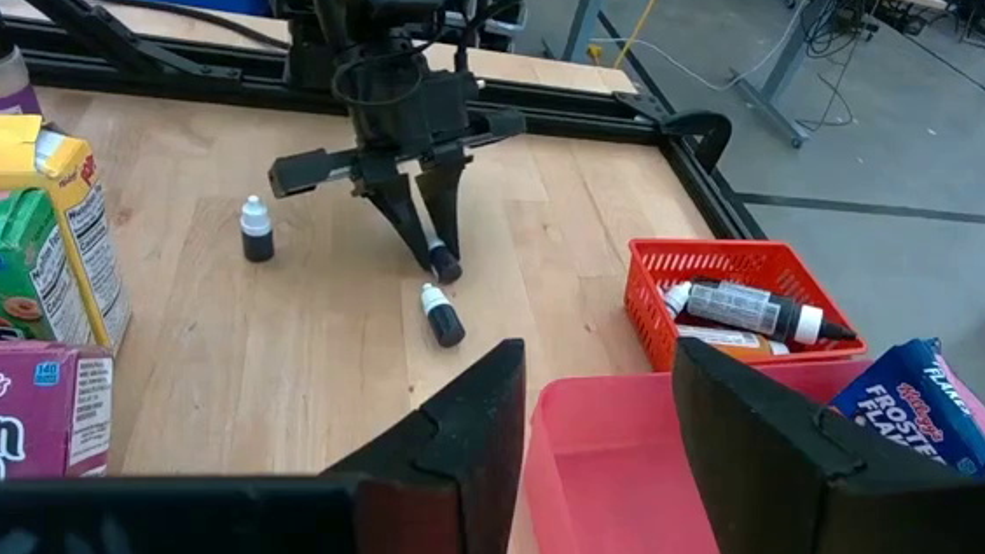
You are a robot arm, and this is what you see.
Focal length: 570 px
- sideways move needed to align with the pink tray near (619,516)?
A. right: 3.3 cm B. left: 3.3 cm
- A
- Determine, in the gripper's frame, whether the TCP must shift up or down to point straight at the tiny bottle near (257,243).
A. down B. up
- A
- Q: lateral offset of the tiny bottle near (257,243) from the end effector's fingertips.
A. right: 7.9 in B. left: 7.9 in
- B
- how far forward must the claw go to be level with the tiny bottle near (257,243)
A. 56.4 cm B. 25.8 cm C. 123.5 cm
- B
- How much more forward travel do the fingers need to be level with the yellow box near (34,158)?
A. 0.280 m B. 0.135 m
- B
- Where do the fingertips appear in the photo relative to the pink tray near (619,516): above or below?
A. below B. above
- B
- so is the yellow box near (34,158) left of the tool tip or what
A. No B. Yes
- B
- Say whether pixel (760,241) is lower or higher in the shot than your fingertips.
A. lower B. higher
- B
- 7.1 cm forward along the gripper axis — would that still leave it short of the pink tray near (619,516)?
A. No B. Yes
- B
